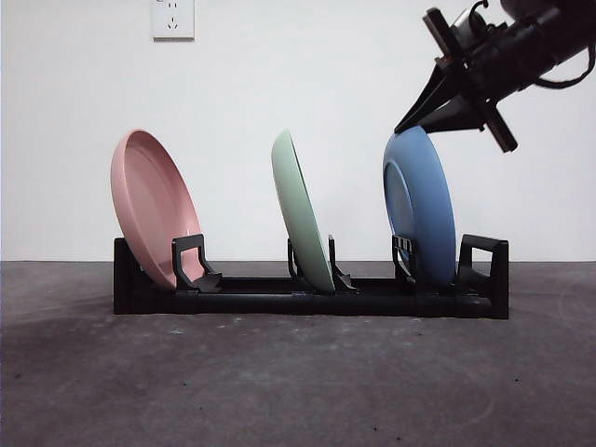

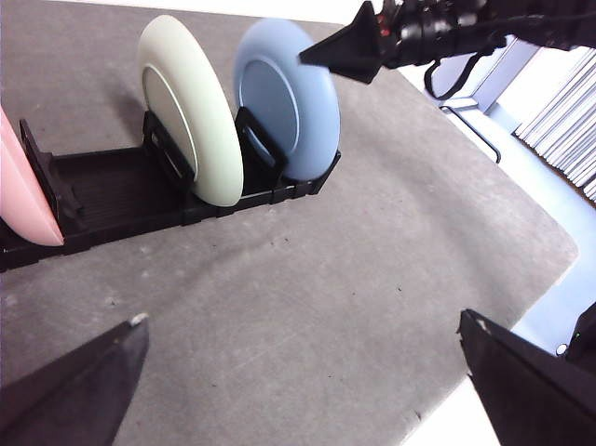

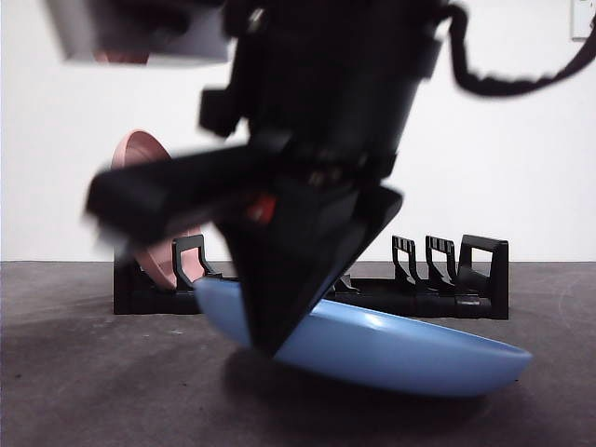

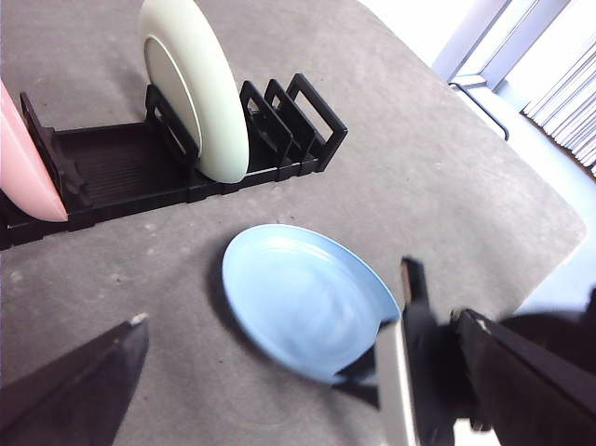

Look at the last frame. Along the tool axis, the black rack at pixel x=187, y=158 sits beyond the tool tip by 34.0 cm.
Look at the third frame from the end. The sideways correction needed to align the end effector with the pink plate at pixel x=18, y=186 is 19.0 cm left.
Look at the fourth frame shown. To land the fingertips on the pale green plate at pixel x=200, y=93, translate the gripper 8.7 cm left, 4.9 cm up and 26.2 cm forward.
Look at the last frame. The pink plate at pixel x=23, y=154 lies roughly 24.9 cm from the fingertips.
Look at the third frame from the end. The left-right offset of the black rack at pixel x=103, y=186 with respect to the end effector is 22.4 cm left.
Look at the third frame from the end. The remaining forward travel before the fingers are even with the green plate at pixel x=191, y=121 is 26.9 cm.
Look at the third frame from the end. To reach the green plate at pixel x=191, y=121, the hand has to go left.
